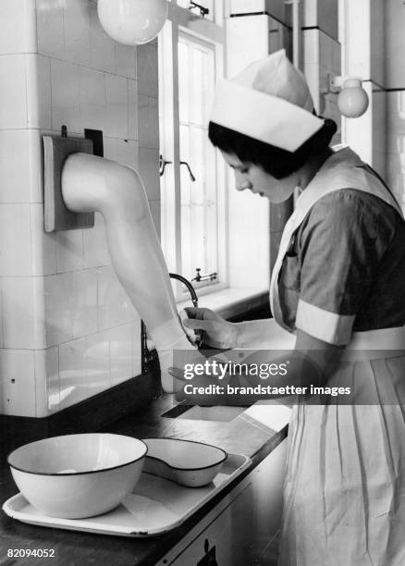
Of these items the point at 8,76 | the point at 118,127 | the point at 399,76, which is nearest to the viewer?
the point at 8,76

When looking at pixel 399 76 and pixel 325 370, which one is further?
pixel 399 76

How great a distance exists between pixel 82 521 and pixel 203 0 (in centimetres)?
177

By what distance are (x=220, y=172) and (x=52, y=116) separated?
3.95ft

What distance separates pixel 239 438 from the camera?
5.43 ft

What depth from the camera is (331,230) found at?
1142 mm

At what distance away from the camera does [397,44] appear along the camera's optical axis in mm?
3902

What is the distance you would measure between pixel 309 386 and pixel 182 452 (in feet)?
0.85

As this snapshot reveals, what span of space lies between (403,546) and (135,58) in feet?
3.75

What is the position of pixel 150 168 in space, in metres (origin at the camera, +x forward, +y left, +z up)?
(1.94, 0.13, 0.27)

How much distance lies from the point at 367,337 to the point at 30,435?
643mm

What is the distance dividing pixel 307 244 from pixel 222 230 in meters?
1.53

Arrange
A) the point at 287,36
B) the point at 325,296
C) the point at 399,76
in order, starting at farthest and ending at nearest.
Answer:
the point at 399,76, the point at 287,36, the point at 325,296

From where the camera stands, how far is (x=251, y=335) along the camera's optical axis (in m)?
1.48

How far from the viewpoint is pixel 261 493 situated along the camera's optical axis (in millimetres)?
1671

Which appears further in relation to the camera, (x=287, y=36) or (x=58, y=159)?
(x=287, y=36)

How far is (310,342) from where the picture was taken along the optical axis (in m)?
1.20

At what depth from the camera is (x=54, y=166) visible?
146 centimetres

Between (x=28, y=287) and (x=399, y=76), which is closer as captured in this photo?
(x=28, y=287)

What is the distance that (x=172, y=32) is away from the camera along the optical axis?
82.3 inches

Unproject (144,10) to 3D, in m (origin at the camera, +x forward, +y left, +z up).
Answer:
(1.50, 0.11, 0.51)

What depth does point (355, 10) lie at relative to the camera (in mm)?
3756

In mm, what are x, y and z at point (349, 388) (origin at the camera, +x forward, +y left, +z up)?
(1317, -241, -173)
